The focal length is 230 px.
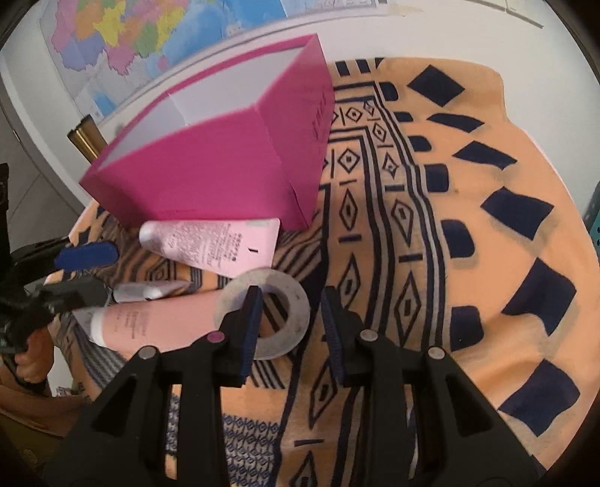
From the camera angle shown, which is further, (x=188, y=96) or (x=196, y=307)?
(x=188, y=96)

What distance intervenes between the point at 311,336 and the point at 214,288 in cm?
8.6

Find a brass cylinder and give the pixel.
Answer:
(84, 139)

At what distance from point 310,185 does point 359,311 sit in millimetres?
102

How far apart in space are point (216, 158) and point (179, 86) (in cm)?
31.7

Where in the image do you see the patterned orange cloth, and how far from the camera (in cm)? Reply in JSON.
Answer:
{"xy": [469, 210], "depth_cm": 13.7}

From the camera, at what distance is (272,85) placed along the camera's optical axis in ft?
0.35

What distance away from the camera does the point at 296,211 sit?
161mm

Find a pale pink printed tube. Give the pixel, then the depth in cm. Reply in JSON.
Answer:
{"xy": [214, 244], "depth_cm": 17.2}

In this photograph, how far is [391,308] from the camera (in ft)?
0.40

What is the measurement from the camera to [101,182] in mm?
183

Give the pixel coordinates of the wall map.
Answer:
[124, 38]

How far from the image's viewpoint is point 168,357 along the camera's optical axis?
68 mm

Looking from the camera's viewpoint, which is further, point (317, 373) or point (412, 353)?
point (317, 373)

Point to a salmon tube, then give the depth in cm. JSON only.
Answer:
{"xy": [158, 322], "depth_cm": 14.0}

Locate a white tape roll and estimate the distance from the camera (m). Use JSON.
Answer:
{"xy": [296, 318], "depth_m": 0.128}

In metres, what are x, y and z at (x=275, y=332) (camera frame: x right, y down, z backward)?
(-0.010, 0.062, -0.137)

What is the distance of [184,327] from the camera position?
0.451 ft

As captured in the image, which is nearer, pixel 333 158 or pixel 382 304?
pixel 382 304

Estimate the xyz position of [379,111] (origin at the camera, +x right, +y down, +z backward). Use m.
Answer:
(0.118, -0.165, -0.258)

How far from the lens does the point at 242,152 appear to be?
0.12 m

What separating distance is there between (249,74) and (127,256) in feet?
1.00

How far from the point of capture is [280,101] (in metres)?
0.12
